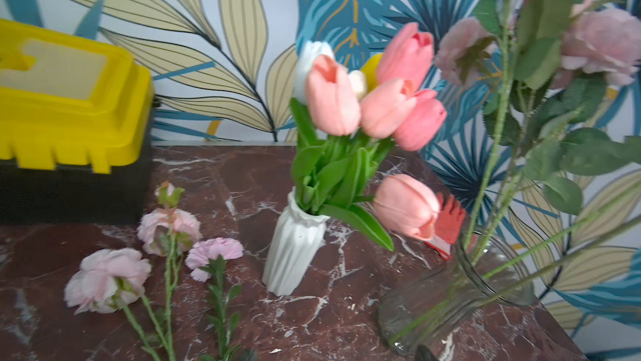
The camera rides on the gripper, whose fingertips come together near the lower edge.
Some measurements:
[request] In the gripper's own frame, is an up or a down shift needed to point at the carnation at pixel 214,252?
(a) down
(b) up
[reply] (a) down
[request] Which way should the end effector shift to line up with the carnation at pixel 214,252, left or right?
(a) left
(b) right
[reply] (a) left
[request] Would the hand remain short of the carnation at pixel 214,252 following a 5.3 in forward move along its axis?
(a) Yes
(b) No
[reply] (a) Yes
